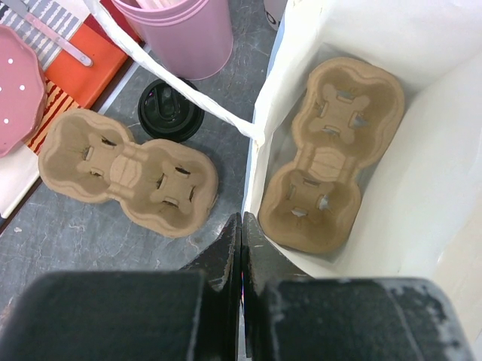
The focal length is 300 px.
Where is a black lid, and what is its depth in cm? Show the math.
Pixel: (169, 116)
Edges: (141, 96), (193, 135)
Apparent size = sqrt((193 - 141)^2 + (135 - 96)^2) = 65 px
Actual size: about 8.4 cm
Distance = focal length * actual size / apparent size = 300 * 8.4 / 65 = 38.8 cm
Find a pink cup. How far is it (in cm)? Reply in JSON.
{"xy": [190, 33], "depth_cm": 29.0}
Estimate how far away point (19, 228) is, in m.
0.41
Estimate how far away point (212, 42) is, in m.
0.33
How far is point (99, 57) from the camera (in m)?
0.40
